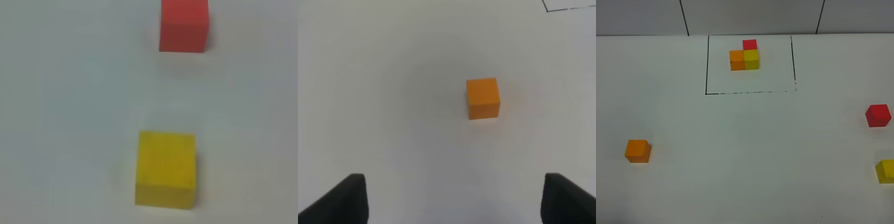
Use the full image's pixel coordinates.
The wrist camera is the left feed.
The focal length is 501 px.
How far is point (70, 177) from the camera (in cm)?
37.9
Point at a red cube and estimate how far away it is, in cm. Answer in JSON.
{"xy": [183, 19], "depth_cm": 42.8}
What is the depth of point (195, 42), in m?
0.441
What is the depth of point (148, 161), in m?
0.349
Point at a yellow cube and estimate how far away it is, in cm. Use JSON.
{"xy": [166, 170], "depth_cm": 34.5}
